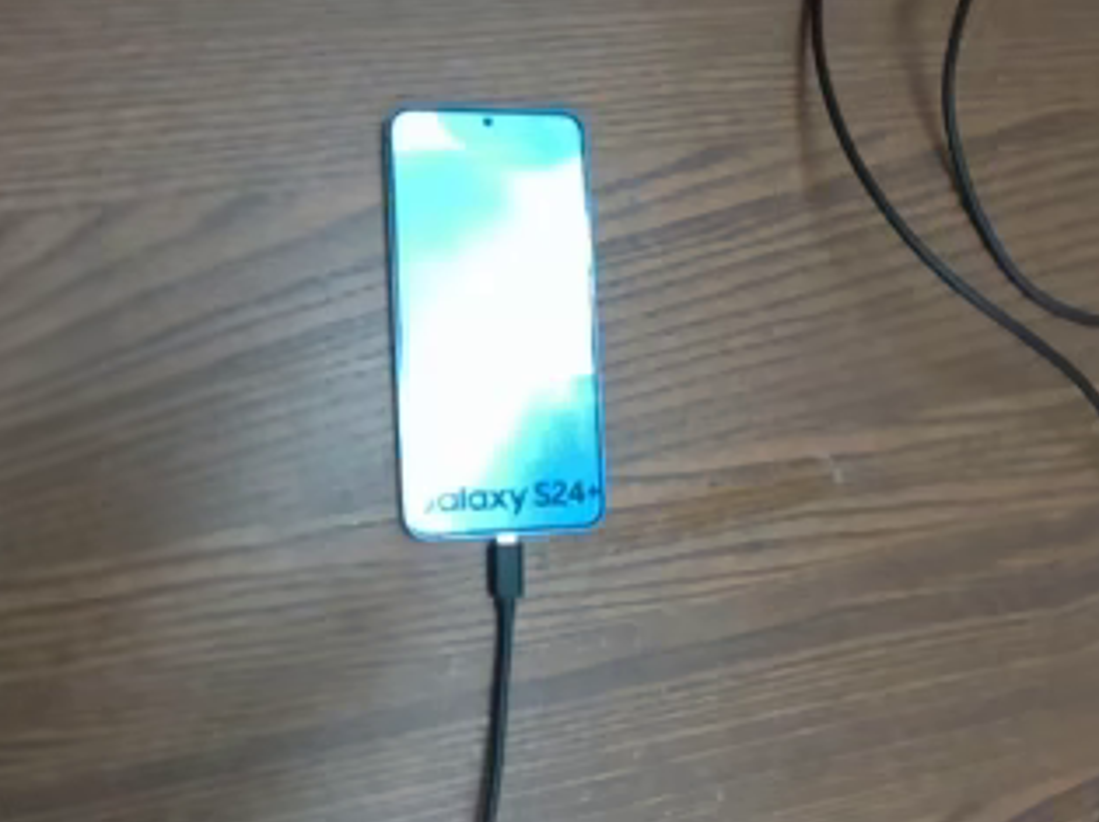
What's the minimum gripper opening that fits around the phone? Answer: 2.9 inches
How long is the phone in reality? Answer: 6.2 inches
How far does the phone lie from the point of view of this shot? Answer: 16.6 inches
